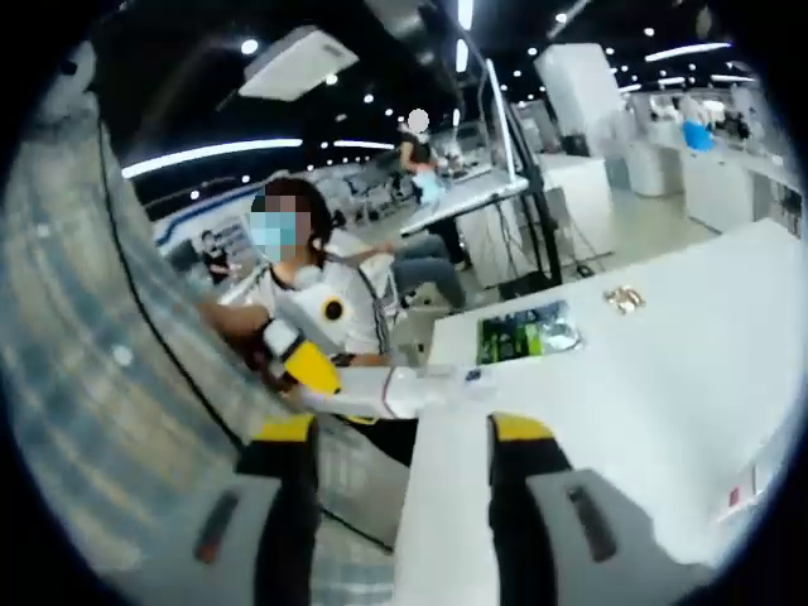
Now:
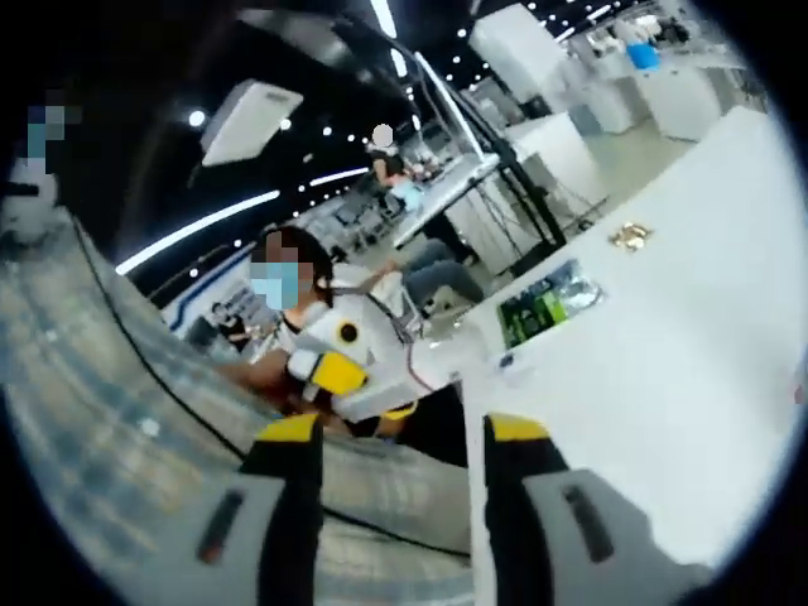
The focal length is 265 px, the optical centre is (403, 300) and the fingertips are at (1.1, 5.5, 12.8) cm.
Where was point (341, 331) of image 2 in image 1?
[327, 307]
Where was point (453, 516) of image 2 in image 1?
[387, 509]
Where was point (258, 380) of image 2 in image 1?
[232, 329]
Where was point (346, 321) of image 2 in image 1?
[334, 297]
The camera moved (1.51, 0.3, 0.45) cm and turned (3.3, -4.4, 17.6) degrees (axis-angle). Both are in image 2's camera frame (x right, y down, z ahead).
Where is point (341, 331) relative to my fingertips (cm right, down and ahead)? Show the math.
In image 1: (327, 307)
Lens distortion: small
Without the rotation = (327, 307) rotated by (-3.3, 4.4, -17.6) degrees = (356, 341)
Parallax in x = 356 - 341 = 15 px
Pixels from centre = 356 - 403 = -47 px
Depth = (focal length * move right - pixels from centre * move ahead) / parallax = (265 * 1.51 - (-47) * 0.45) / 15 = (400.15 - (-21.15)) / 15 = 421.3 / 15 = 28.1 cm
Right of the camera ≈ -6.7 cm
Down from the camera ≈ 3.4 cm
Offset = (right, down, depth) - fingertips = (-6.7, 3.4, 28.1) - (1.1, 5.5, 12.8) = (-7.8, -2.1, 15.3) cm
Would closing now pinch that exact spot? no
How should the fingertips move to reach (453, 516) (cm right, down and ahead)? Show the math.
In image 1: (387, 509)
Lens distortion: too large to triangulate
Depth by eye ≈ 19.4 cm
Right of the camera ≈ 5.0 cm
Down from the camera ≈ 21.6 cm
Offset = (right, down, depth) - fingertips = (5.0, 21.6, 19.4) - (1.1, 5.5, 12.8) = (3.9, 16.1, 6.6) cm
Would closing now pinch that exact spot? no
